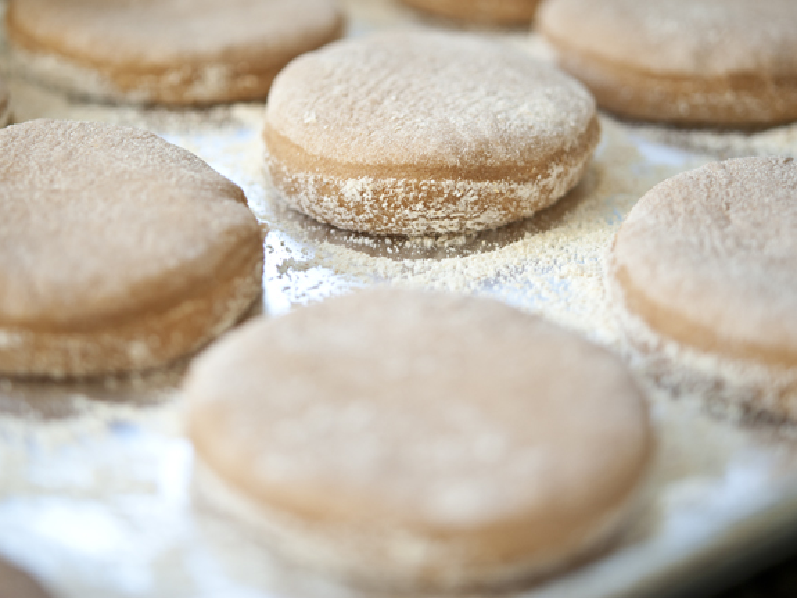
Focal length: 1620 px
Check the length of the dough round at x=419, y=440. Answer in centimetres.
7.9
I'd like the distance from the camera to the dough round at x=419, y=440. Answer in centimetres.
27.6
